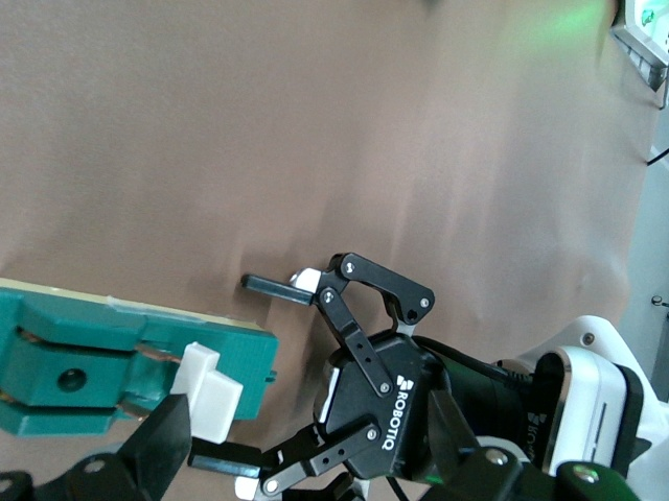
**Question:** is the spot at column 210, row 392 behind the spot at pixel column 498, row 248 depth-wise
**Answer:** No

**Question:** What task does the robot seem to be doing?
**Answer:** It seems to be moving its gripper to work with the white piece on the teal object.

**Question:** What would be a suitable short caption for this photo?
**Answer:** Robotiq gripper beside a teal device

**Question:** From the camera's viewpoint, is the spot at column 105, row 361 closer in than the spot at pixel column 95, row 210?
**Answer:** Yes

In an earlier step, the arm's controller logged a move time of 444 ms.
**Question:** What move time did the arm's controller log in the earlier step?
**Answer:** 444 ms

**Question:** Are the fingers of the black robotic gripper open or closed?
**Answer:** Open

**Question:** I'd like to know the distance between the spot at pixel column 520, row 152 and the spot at column 210, row 392. (Unit: m) Roughly is fine. Use a full sentence.
**Answer:** From the spot at pixel column 520, row 152 to the spot at column 210, row 392 it is 0.34 metres.

